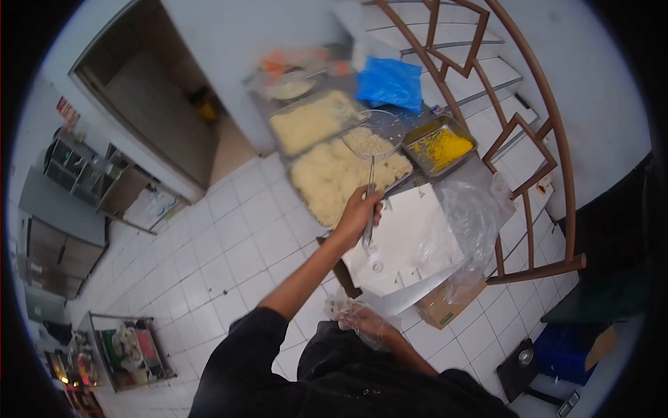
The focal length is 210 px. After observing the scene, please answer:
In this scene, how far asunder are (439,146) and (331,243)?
67.4 centimetres

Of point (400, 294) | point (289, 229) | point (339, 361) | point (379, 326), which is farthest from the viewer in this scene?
point (289, 229)

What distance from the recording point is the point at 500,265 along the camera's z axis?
975 millimetres

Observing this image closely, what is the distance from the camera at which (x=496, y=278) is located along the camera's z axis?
101.2 centimetres

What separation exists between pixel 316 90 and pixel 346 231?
861 mm

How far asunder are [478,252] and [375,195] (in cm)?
42.5

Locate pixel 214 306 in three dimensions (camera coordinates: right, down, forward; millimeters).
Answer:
(-957, 740, 1394)

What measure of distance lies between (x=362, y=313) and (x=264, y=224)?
139.1cm

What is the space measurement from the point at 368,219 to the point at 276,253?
1.33 m

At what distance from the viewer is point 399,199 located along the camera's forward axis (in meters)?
0.68

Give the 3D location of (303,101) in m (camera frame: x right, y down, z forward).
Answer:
(-0.144, -0.531, 0.910)

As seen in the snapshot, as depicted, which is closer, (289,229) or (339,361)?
(339,361)

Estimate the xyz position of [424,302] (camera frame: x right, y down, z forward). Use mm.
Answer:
(429, 420, 881)

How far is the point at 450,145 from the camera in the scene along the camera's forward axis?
76.8 cm

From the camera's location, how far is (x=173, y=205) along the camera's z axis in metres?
1.65

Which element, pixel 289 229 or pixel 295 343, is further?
pixel 289 229

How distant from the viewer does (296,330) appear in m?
1.38

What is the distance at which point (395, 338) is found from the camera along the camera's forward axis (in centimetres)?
36.6

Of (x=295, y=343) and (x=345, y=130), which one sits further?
(x=295, y=343)

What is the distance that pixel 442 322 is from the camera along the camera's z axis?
0.86 m

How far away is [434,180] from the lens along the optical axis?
0.72 metres

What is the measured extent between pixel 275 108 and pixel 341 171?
539 mm

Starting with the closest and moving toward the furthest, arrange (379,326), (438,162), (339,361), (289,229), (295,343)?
(379,326), (339,361), (438,162), (295,343), (289,229)
